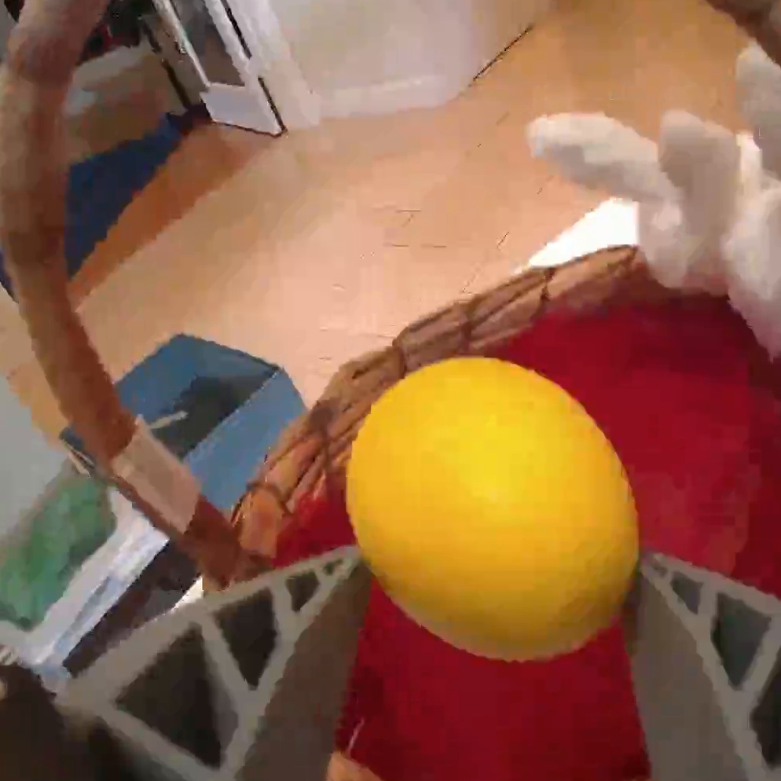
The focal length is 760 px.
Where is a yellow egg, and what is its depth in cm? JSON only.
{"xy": [493, 505], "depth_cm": 10.3}
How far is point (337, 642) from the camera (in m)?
0.106
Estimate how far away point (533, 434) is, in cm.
11.0
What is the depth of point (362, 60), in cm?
321.0
